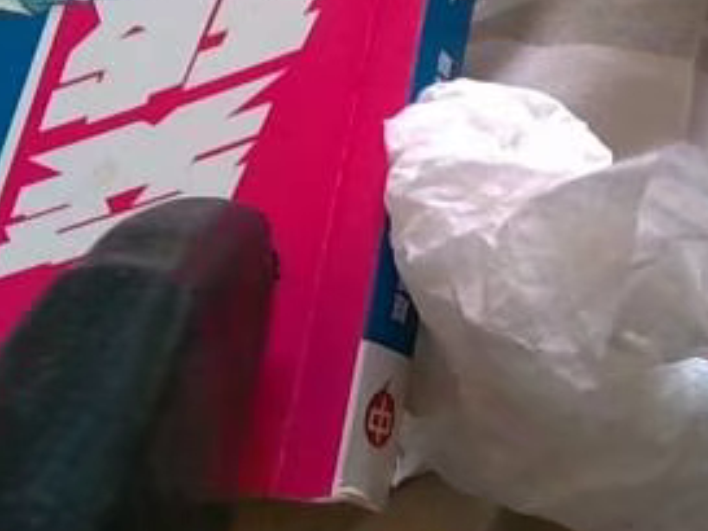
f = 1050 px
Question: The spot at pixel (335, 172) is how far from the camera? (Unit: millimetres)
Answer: 114

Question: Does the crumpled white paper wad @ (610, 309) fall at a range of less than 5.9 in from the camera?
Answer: yes

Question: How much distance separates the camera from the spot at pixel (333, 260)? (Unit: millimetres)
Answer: 111

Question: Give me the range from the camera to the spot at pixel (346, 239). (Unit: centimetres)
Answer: 11

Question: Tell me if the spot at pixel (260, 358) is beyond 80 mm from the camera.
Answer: yes

